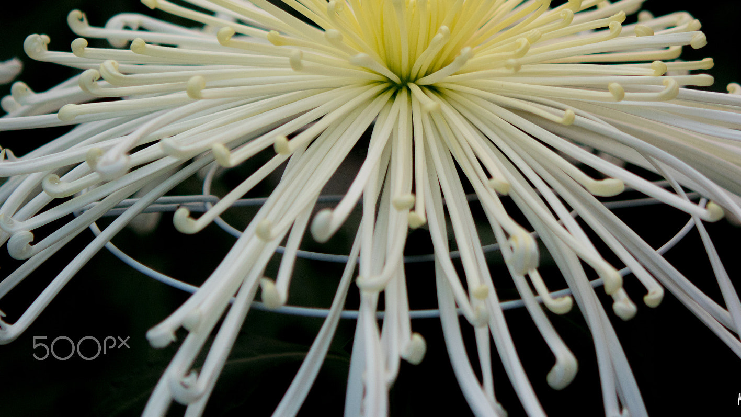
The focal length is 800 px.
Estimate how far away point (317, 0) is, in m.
0.180
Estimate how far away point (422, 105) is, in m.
0.165
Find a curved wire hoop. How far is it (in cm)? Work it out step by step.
Position in the image: (341, 259)
Edges: (90, 226), (667, 251)
Apparent span = sqrt((667 - 90)^2 + (251 - 226)^2) = 578 px
Actual span: about 12.0 cm
Depth = focal length * actual span / apparent span = 800 * 12.0 / 578 = 16.6 cm
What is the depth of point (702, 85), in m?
0.168
